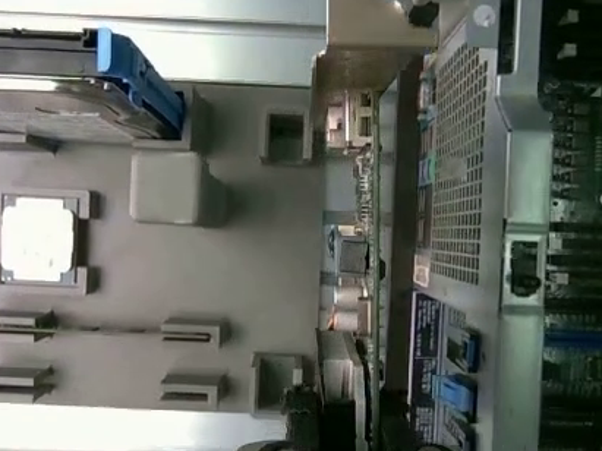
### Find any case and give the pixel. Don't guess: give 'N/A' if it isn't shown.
(463, 147)

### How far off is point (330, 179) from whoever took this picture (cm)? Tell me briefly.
Point (330, 179) appears at a camera distance of 37.2 cm.

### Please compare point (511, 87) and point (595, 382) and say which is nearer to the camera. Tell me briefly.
For point (511, 87) versus point (595, 382), closer to the camera is point (511, 87).

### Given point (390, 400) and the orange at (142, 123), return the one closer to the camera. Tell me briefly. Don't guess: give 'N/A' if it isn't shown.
N/A

